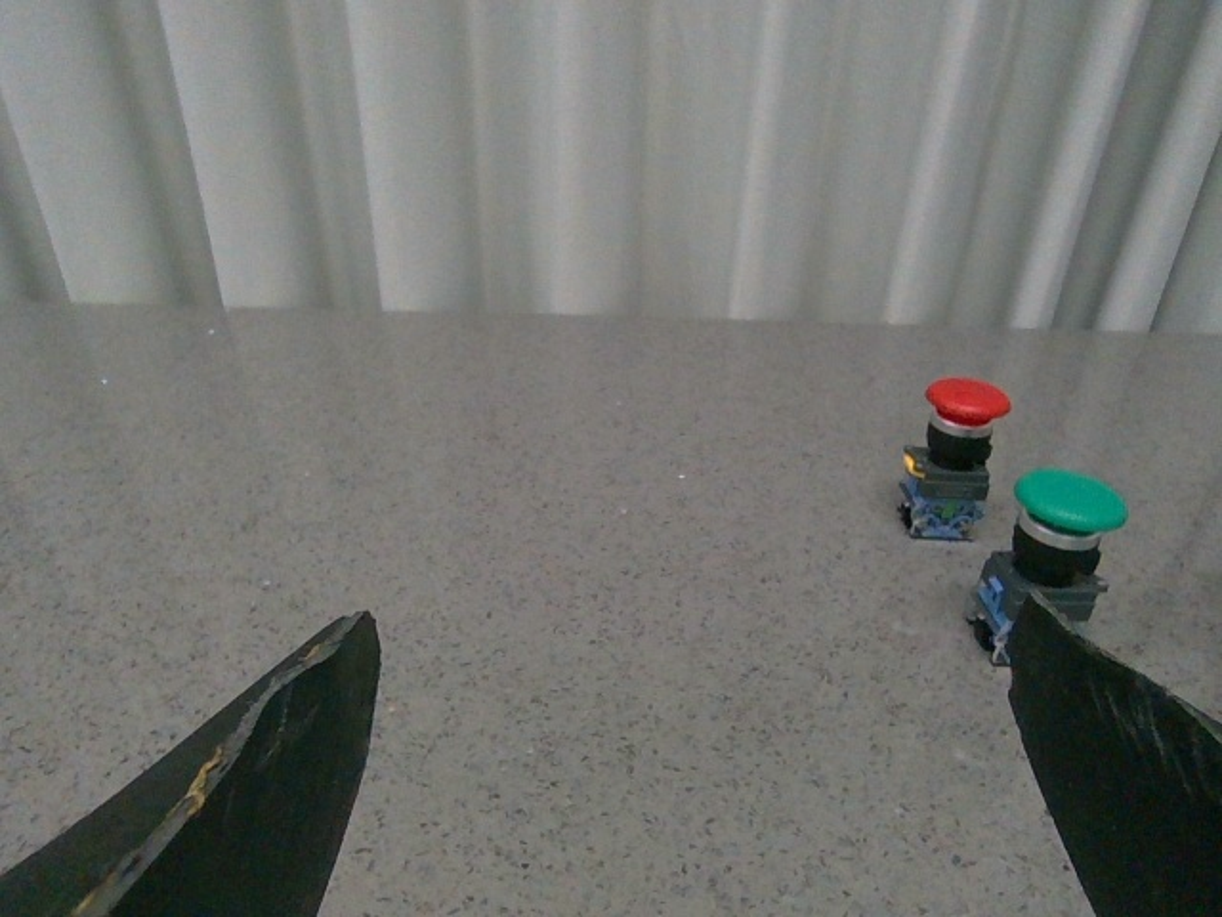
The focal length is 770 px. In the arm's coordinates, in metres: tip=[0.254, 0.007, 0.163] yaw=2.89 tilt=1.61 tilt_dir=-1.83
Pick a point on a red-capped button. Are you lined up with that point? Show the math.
Red-capped button: at (969, 402)
Spot straight below the gripper: below the image
Error right in the image ≈ 0.162 m
Error up in the image ≈ 0.247 m
Image right, in the arm's axes = (cos(yaw), sin(yaw)) = (cos(2.89), sin(2.89)) = (-0.969, 0.249)
Image up, in the arm's axes = (-sin(yaw), cos(yaw)) = (-0.249, -0.969)
Move = error right * image right + error up * image up = 0.162 * (-0.969, 0.249) + 0.247 * (-0.249, -0.969) = (-0.218, -0.199) m
New position = tip + move = (0.254, 0.007) + (-0.218, -0.199) = (0.036, -0.192) m
Length of the move = sqrt((-0.218)^2 + (-0.199)^2) = 0.295 m
Lined up (within 0.02 m)? 0.295 >= 0.02, so no
